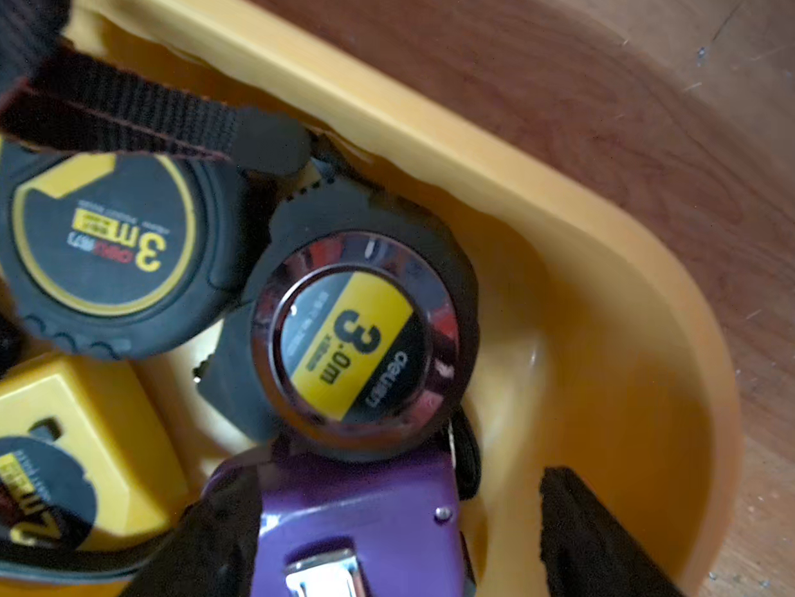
Question: The round black tape measure at pixel 341,360 — how wide is it in reality? Answer in a sentence.
Answer: Edge to edge, the round black tape measure at pixel 341,360 spans 5.5 centimeters.

Question: I want to know how far the round black tape measure at pixel 341,360 is from the camera. Answer in a sentence.
Answer: Along the camera's viewing axis, the round black tape measure at pixel 341,360 is 9.9 centimeters out.

